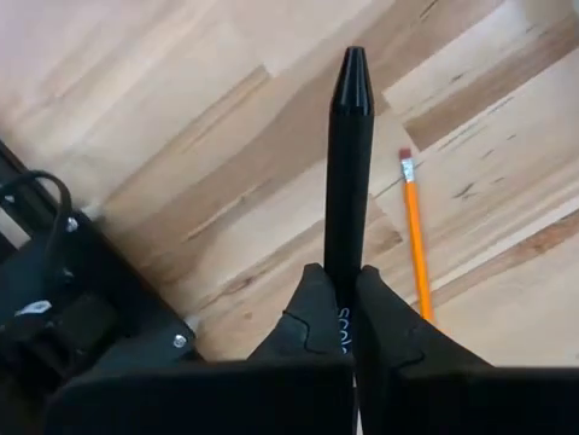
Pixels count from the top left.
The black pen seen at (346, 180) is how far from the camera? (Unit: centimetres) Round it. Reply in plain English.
About 9 cm from the camera.
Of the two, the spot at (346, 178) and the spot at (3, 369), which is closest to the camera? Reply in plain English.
The spot at (346, 178) is in front.
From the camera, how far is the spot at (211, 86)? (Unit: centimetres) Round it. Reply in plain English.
Around 24 cm.
